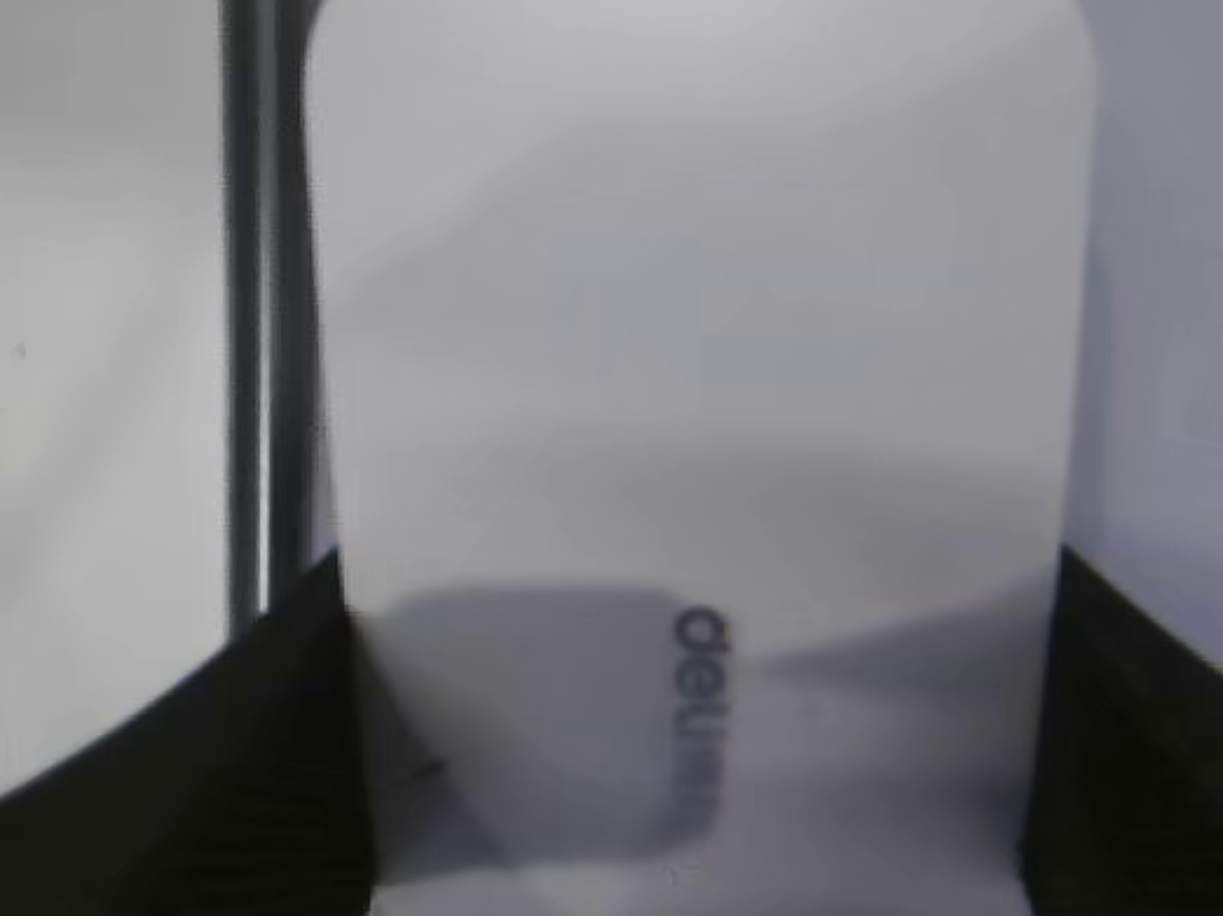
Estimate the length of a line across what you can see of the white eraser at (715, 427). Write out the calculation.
True span ≈ 6.0 cm
Edges: (329, 427), (1071, 427)
Span in pixels = 1071 − 329 = 742 px
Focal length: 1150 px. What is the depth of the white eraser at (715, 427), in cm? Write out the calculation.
Distance = focal length × true span / span in pixels = 1150 × 6.0 / 742 = 9.3 cm
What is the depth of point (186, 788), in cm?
7.3
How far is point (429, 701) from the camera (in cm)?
10.0
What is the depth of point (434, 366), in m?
0.09
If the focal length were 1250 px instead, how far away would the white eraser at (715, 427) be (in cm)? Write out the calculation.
Distance = focal length × true span / span in pixels = 1250 × 6.0 / 742 = 10.1 cm
